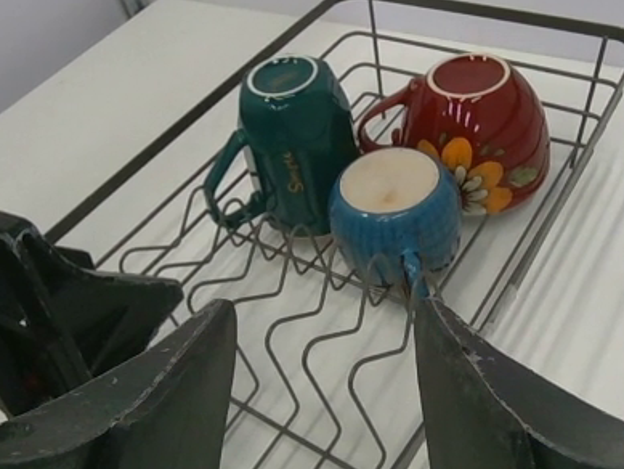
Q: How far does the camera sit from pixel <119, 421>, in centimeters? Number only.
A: 7.9
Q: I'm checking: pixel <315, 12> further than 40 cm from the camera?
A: Yep.
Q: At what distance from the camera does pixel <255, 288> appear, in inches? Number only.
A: 18.4
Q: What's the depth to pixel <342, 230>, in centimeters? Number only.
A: 39.1
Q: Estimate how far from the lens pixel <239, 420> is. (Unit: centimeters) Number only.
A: 39.4
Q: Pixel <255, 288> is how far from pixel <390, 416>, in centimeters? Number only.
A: 14.5
